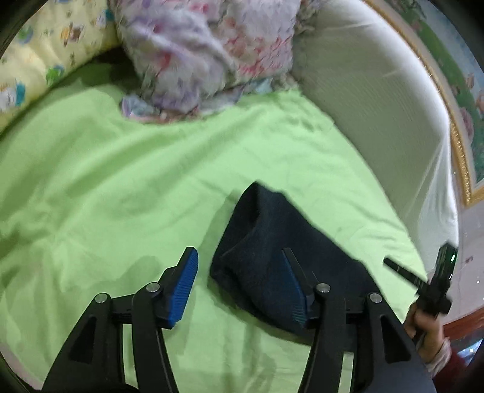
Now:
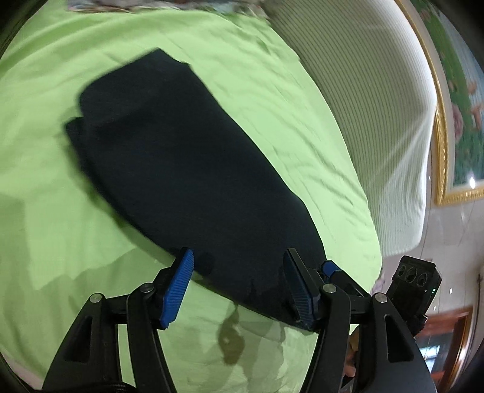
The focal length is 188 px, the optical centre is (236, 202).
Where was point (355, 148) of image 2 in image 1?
[390, 190]
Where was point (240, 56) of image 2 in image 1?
[296, 147]
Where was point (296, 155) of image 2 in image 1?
[352, 225]
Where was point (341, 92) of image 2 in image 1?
[371, 144]
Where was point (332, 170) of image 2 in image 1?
[377, 220]
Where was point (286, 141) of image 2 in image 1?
[344, 216]
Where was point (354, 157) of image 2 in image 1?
[390, 198]
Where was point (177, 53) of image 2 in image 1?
[256, 165]
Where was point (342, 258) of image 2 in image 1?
[393, 291]
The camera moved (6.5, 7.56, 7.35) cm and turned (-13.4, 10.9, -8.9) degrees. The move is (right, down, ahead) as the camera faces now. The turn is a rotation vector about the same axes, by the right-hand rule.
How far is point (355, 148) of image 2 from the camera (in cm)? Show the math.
Match in image 1: (390, 190)
Lens distortion: too large to triangulate
Estimated depth ≈ 46.6 cm
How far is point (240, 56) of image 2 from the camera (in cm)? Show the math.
Match in image 1: (296, 147)
Lens distortion: too large to triangulate
Estimated depth ≈ 24.0 cm
